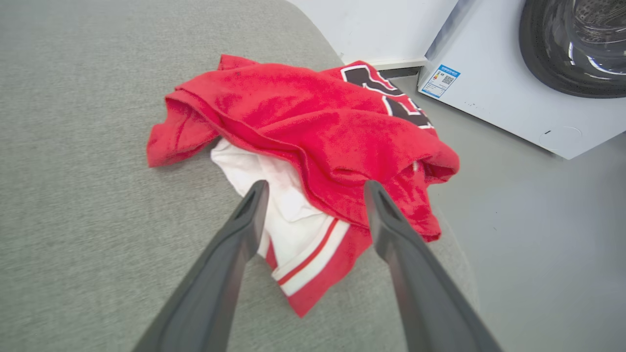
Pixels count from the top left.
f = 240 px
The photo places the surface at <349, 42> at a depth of 27 inches.
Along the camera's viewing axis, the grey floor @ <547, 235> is 28 inches out.
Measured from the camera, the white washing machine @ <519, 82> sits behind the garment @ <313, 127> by 22 inches.
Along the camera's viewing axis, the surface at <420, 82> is 35 inches out.
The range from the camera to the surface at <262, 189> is 4 inches.
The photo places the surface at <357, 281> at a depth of 7 inches.
